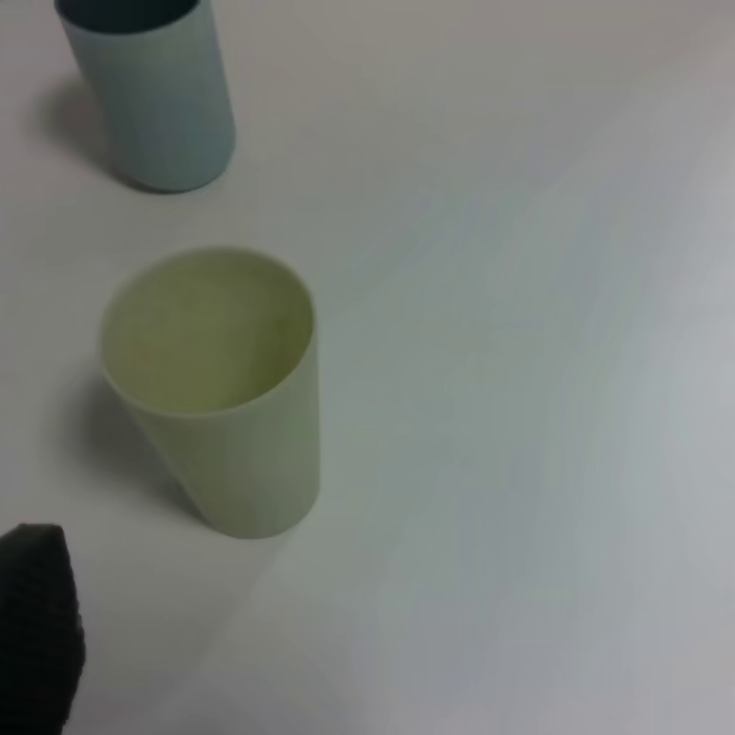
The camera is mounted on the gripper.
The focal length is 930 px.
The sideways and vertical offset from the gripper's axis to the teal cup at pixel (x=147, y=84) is 13.3 cm left and 2.6 cm up.
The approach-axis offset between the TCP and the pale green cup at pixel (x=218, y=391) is 25.6 cm.
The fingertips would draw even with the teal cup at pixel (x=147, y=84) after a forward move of 36.6 cm.
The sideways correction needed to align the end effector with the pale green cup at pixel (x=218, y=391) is 9.0 cm left.
